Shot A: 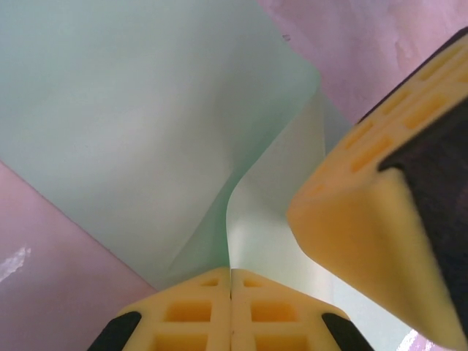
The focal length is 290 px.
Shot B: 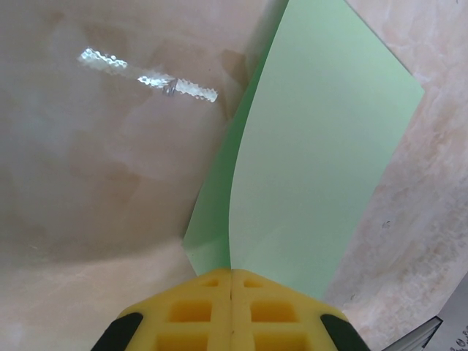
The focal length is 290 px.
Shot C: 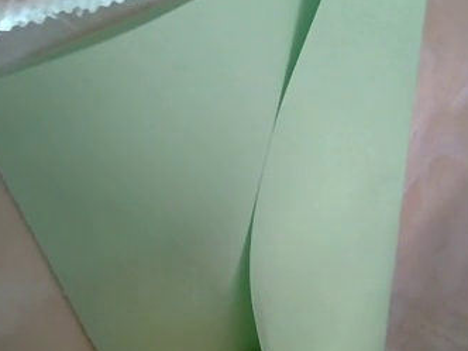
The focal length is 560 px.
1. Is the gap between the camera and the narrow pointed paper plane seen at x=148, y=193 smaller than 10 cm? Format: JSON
{"estimate": true}
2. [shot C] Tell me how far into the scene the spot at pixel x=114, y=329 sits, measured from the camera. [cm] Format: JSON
{"estimate_cm": 7.5}
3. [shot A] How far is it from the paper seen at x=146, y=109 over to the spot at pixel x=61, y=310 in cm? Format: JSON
{"estimate_cm": 6.1}
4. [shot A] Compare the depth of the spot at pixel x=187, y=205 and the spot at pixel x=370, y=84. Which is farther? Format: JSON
{"estimate": "spot at pixel x=370, y=84"}
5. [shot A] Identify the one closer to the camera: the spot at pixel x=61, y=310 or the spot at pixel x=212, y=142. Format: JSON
{"estimate": "spot at pixel x=61, y=310"}
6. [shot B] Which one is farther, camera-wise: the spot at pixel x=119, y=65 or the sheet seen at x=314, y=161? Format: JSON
{"estimate": "sheet seen at x=314, y=161"}
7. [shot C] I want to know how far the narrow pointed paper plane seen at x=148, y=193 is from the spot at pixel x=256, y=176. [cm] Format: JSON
{"estimate_cm": 1.8}
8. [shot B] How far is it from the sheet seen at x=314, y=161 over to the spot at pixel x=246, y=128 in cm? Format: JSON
{"estimate_cm": 3.9}
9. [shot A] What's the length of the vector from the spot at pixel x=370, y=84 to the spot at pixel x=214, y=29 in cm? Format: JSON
{"estimate_cm": 7.6}
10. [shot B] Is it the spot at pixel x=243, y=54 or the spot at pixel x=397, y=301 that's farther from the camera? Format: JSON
{"estimate": "spot at pixel x=397, y=301"}
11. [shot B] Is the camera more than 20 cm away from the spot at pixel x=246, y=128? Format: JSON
{"estimate": false}
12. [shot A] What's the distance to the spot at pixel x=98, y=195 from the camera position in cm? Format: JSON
{"estimate_cm": 8.1}
